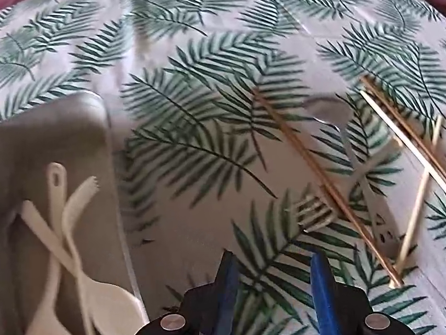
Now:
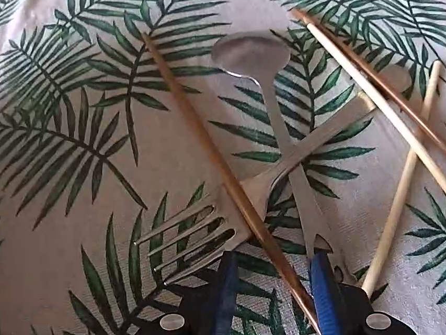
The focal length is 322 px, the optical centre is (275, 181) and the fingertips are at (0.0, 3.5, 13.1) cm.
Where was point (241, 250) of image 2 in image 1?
[335, 221]
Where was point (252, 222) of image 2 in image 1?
[343, 206]
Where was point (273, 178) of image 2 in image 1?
[351, 182]
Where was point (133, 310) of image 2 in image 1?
[272, 257]
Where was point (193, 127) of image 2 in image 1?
[299, 151]
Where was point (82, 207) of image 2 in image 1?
[229, 195]
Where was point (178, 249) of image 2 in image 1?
[298, 220]
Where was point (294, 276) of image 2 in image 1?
[366, 236]
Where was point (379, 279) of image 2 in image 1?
[412, 241]
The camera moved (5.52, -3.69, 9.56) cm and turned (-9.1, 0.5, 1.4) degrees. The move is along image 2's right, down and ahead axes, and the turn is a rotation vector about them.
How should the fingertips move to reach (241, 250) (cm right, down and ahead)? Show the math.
Match in image 1: (335, 221)
Lens distortion: small
Without the rotation = (335, 221) rotated by (9.1, -0.5, -1.4) degrees = (332, 168)
Parallax in x = 332 - 241 = 91 px
Pixels from centre = 332 - 275 = 57 px
Depth = (focal length * move right - pixels from centre * move ahead) / parallax = (322 * 5.52 - 57 * 9.56) / 91 = (1777.44 - 544.92) / 91 = 1232.52 / 91 = 13.5 cm
Right of the camera = (x - centre x) * depth / focal length = (241 - 275) * 13.5 / 322 = -1.4 cm
Down from the camera = (y - centre y) * depth / focal length = (250 - 181) * 13.5 / 322 = 2.9 cm
From the fingertips = (right, down, depth) - fingertips = (-1.4, 2.9, 13.5) - (0.0, 3.5, 13.1) = (-1.4, -0.6, 0.4) cm
Between the fingers? maybe
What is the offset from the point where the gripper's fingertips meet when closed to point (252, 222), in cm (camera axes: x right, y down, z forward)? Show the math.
Match in image 1: (343, 206)
Lens distortion: small
Without the rotation = (343, 206) rotated by (9.1, -0.5, -1.4) degrees = (340, 153)
Parallax in x = 340 - 252 = 88 px
Pixels from centre = 340 - 275 = 65 px
Depth = (focal length * move right - pixels from centre * move ahead) / parallax = (322 * 5.52 - 65 * 9.56) / 88 = (1777.44 - 621.4) / 88 = 1156.04 / 88 = 13.1 cm
Right of the camera = (x - centre x) * depth / focal length = (252 - 275) * 13.1 / 322 = -0.9 cm
Down from the camera = (y - centre y) * depth / focal length = (222 - 181) * 13.1 / 322 = 1.7 cm
From the fingertips = (right, down, depth) - fingertips = (-0.9, 1.7, 13.1) - (0.0, 3.5, 13.1) = (-0.9, -1.8, 0.0) cm
Between the fingers? maybe
